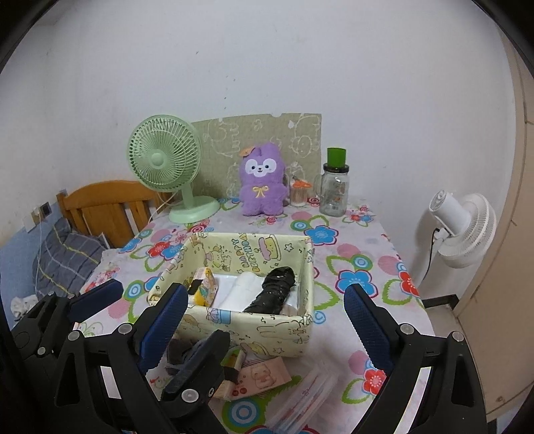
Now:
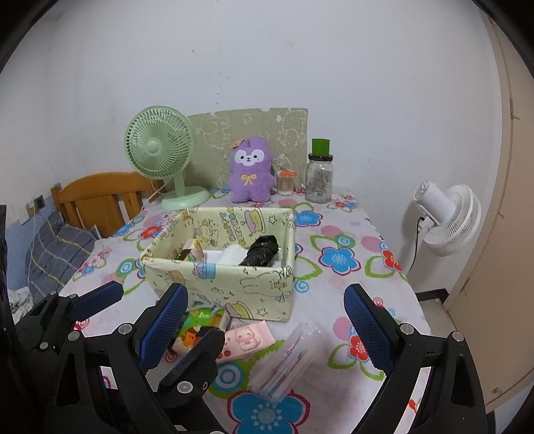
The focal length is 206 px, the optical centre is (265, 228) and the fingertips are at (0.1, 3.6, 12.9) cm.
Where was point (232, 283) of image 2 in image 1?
[248, 329]
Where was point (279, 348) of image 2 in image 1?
[295, 386]
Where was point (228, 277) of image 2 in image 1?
[244, 324]
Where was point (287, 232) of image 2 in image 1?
[306, 267]
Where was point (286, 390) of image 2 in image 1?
[301, 426]
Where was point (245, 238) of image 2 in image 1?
[259, 265]
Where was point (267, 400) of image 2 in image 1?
out of view
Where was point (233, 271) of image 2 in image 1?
[249, 319]
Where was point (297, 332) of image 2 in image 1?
[314, 371]
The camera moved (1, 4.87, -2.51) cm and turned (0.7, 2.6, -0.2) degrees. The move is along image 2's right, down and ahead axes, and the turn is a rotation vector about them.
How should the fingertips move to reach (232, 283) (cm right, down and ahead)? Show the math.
Same point in image 1: (248, 329)
Lens distortion: too large to triangulate
Depth by eye ≈ 22.7 cm
Right of the camera ≈ -3.8 cm
Down from the camera ≈ 6.3 cm
Offset = (right, down, depth) - fingertips = (-3.8, 6.3, 22.7) - (0.1, 3.6, 12.9) = (-3.9, 2.7, 9.8) cm
Is that point where the fingertips would close? no
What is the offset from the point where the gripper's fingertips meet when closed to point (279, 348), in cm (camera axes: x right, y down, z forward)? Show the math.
Same point in image 1: (295, 386)
Lens distortion: too large to triangulate
Depth by eye ≈ 20.4 cm
Right of the camera ≈ 1.6 cm
Down from the camera ≈ 13.5 cm
Offset = (right, down, depth) - fingertips = (1.6, 13.5, 20.4) - (0.1, 3.6, 12.9) = (1.5, 9.9, 7.5) cm
Is that point where the fingertips would close? no
